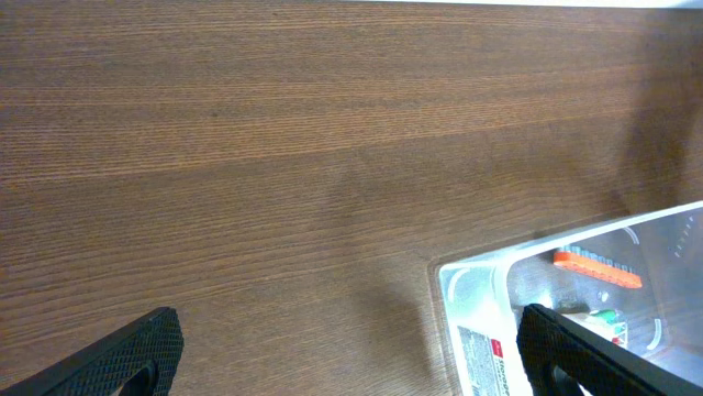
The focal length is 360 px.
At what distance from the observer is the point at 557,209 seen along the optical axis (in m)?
0.399

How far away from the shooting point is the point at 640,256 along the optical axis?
429mm

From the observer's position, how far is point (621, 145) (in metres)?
0.449

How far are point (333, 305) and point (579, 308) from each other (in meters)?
0.280

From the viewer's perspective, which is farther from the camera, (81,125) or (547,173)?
(547,173)

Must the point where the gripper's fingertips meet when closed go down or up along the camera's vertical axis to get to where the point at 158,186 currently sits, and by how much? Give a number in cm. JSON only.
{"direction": "up", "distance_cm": 4.4}

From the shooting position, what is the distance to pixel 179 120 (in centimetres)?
28.5

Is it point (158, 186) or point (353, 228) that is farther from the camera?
point (353, 228)

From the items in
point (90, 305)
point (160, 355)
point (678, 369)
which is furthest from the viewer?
point (678, 369)

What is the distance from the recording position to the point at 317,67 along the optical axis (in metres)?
0.330

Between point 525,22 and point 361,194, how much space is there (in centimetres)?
30.4

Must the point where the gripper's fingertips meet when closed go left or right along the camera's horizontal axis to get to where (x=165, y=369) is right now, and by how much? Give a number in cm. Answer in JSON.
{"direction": "left", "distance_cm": 4.5}

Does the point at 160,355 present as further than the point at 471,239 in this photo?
No

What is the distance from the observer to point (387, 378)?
308mm

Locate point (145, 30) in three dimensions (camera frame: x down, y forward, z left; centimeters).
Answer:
(-13.7, 28.6, 16.9)

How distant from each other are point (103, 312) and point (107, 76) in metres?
0.177

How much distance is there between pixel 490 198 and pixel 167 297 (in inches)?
12.20

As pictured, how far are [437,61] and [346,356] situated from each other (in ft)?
0.994

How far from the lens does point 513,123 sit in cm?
39.6

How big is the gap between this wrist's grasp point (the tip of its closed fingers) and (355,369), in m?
0.233

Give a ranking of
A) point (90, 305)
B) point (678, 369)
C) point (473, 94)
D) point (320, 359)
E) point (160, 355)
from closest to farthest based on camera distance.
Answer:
point (160, 355)
point (90, 305)
point (320, 359)
point (473, 94)
point (678, 369)

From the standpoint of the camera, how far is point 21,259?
24.1 cm

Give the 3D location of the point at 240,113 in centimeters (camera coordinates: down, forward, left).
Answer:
(-7.2, 30.1, 9.6)

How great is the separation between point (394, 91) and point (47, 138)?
0.286 meters

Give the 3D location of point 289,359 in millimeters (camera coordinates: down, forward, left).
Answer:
(128, 285, 51)

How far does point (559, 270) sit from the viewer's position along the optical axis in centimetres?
38.6

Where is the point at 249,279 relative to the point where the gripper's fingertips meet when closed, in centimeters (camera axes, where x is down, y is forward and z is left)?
(3.1, 19.0, 8.2)
